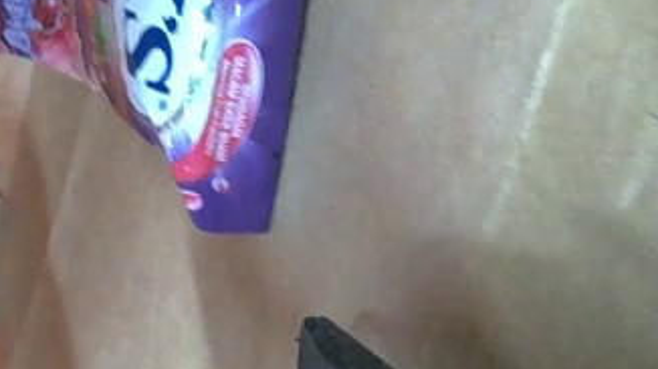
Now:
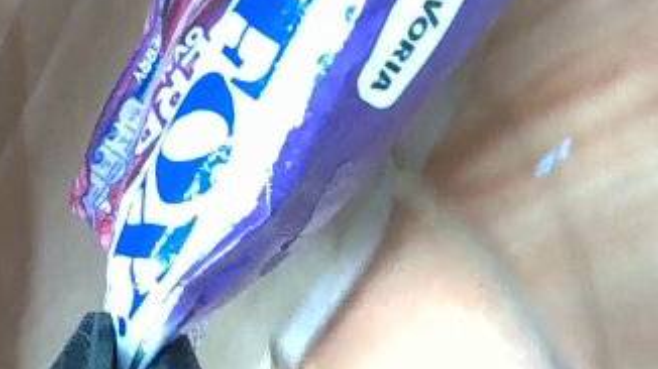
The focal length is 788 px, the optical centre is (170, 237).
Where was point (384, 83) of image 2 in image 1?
moved
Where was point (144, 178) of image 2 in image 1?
moved
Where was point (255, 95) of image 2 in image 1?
moved
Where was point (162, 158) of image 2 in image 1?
moved
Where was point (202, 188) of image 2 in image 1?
moved
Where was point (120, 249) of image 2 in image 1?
moved
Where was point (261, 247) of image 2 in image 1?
moved
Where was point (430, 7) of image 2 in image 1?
moved
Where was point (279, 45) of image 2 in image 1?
moved
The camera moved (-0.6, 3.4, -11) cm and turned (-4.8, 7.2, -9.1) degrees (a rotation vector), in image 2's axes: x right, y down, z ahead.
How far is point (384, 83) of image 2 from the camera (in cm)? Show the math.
Match in image 1: it moved, so can't triangulate
Depth by eye ~ 12.0 cm
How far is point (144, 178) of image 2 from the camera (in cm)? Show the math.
Match in image 1: it moved, so can't triangulate
Depth by eye ~ 13.2 cm
